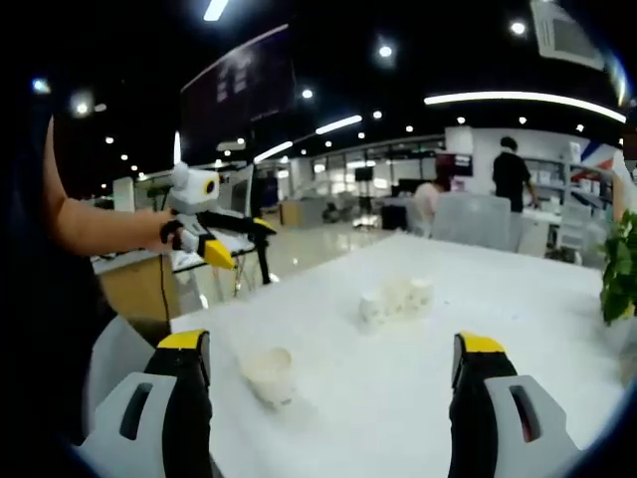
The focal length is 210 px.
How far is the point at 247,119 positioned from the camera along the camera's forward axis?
52.6cm

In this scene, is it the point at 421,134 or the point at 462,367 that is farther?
the point at 421,134

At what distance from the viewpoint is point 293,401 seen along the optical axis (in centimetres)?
25.6

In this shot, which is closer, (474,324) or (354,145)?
(474,324)

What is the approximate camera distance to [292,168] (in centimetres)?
586.0

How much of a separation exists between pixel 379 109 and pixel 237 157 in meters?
4.426

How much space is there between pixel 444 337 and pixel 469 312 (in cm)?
12.5

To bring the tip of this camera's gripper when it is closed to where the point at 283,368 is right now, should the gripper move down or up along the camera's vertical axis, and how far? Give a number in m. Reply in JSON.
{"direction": "down", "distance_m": 0.103}

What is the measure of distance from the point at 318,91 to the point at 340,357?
400.4 cm

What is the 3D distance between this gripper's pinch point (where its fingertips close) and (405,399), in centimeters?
24.0

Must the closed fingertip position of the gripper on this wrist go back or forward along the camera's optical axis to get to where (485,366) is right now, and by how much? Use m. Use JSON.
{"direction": "back", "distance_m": 0.069}

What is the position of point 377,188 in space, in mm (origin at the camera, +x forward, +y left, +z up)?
(5943, -1435, 1564)

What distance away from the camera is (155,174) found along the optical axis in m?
4.611

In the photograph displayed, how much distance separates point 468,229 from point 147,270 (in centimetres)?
236.0

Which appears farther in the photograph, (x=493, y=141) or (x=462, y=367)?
(x=493, y=141)

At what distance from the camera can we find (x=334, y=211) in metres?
5.946

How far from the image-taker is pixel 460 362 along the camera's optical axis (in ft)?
0.235

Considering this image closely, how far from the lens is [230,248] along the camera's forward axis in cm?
60.1

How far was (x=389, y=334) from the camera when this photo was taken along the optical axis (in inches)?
15.93

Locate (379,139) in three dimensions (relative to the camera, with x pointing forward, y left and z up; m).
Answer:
(5.440, -1.462, 2.932)

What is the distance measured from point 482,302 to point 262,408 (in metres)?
0.568

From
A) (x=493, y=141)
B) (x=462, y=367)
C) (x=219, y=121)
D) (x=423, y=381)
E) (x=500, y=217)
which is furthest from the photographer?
(x=493, y=141)

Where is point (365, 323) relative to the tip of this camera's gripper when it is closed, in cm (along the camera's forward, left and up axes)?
(28.9, -6.6, -11.5)

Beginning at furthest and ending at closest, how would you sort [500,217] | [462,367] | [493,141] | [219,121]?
[493,141]
[500,217]
[219,121]
[462,367]

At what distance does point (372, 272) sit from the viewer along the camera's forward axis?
2.400ft

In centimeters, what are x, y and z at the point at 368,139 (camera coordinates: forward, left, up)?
(547.8, -114.6, 292.6)

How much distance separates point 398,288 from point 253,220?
0.337m
